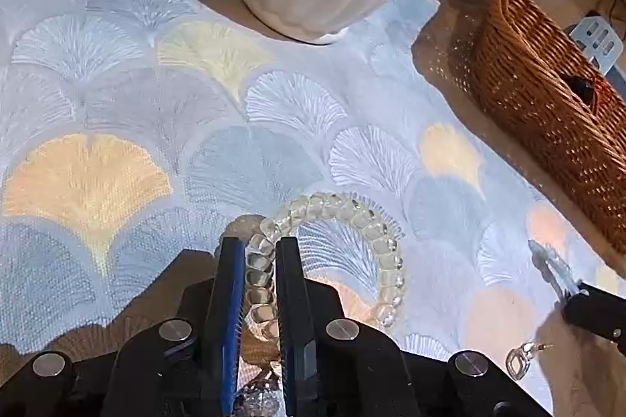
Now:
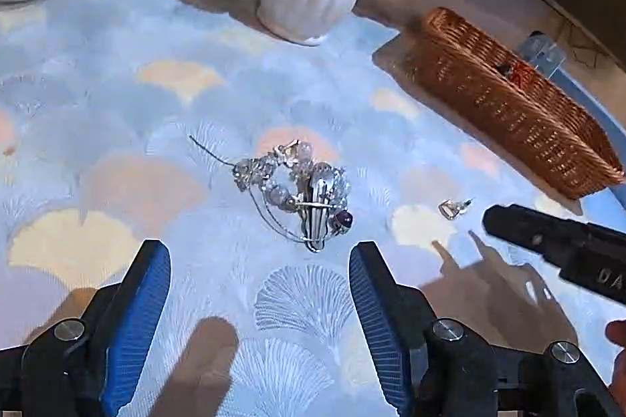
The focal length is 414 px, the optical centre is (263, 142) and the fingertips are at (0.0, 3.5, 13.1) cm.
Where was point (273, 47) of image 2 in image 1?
[265, 59]
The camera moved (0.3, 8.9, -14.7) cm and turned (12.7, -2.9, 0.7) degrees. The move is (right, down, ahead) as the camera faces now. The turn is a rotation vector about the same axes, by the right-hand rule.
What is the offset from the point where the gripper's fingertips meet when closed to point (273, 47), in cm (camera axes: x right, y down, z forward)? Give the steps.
Same point in image 1: (265, 59)
Lens distortion: small
With the camera's turn undone = (265, 59) rotated by (-12.7, 2.9, -0.7) degrees = (285, 152)
Parallax in y = 152 - 47 = 105 px
Pixels from centre = 152 - 142 = 10 px
Depth = (focal length * move down - pixels from centre * move ahead) / parallax = (414 * 8.9 - 10 * (-14.7)) / 105 = (3684.6 - (-147)) / 105 = 3831.6 / 105 = 36.5 cm
Right of the camera ~ 0.9 cm
Down from the camera ~ -8.6 cm
From the fingertips = (right, down, depth) - fingertips = (0.9, -8.6, 36.5) - (0.0, 3.5, 13.1) = (0.9, -12.1, 23.4) cm
Between the fingers? no
